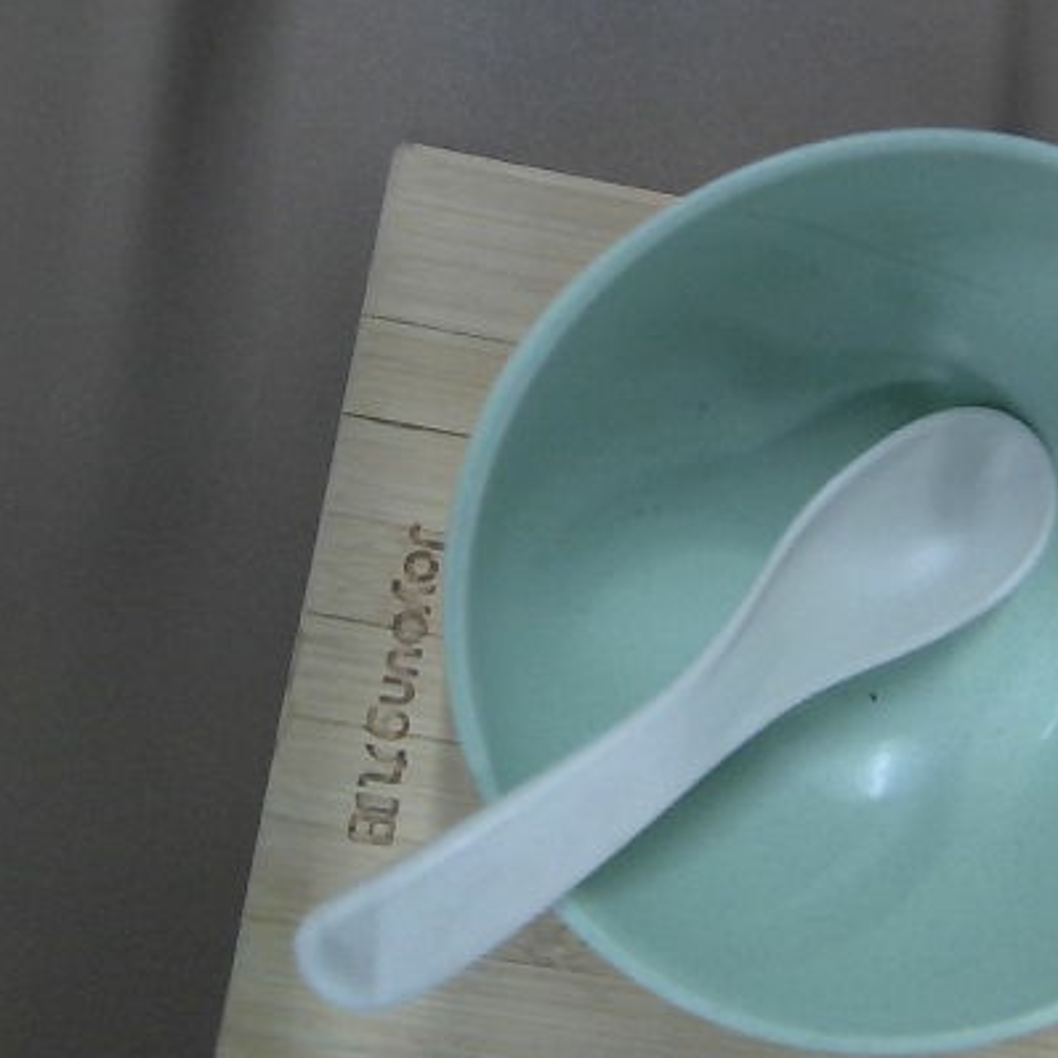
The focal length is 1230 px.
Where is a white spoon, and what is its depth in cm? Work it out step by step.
Pixel: (753, 684)
Opposite edges: (315, 990), (1042, 445)
Size in the image = sqrt((1042 - 315)^2 + (990 - 445)^2) = 909 px
Real size ≈ 14.7 cm
Distance from the camera = focal length * real size / size in the image = 1230 * 14.7 / 909 = 19.9 cm
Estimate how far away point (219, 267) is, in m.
0.29
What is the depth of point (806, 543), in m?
0.21
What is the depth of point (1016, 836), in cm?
21.0
